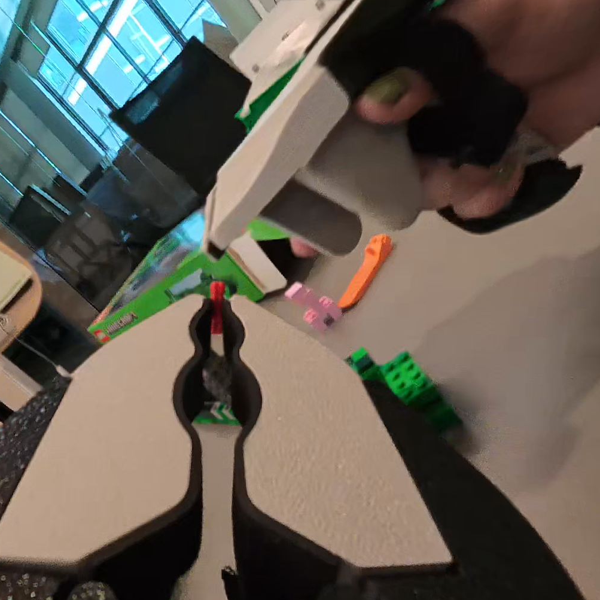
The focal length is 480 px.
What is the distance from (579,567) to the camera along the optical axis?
0.166 metres

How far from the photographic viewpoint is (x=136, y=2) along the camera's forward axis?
4815 mm

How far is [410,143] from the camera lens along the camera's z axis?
17.0 centimetres

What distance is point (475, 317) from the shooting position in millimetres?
285

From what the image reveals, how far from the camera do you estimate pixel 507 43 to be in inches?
6.87

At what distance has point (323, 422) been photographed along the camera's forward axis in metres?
0.086

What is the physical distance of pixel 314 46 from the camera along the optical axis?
0.617 feet
